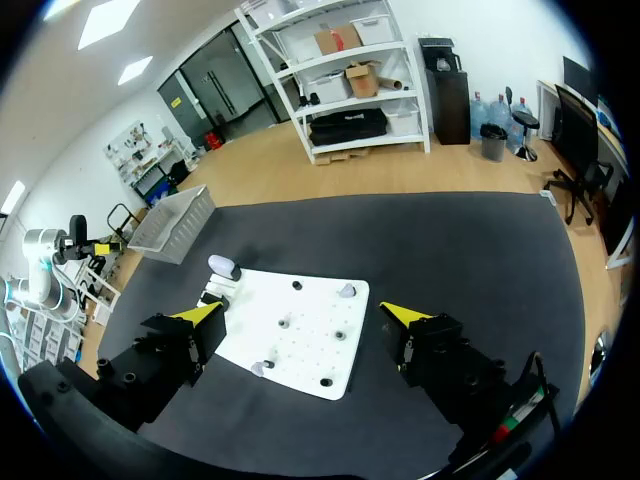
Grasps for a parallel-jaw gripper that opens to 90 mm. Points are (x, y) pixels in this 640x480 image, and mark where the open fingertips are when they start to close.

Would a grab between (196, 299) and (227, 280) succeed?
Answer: No

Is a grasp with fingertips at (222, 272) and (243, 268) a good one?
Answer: No

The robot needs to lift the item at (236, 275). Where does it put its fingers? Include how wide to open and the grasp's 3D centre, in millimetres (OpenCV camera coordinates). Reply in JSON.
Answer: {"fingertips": [[223, 281], [233, 259]], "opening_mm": 46, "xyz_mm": [-138, 65, 345]}

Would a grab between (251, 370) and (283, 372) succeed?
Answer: Yes

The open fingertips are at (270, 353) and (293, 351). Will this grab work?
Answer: No

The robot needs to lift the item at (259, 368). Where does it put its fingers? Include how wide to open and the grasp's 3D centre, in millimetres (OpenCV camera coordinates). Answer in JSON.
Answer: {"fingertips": [[250, 381], [284, 357]], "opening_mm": 61, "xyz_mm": [-52, 178, 228]}

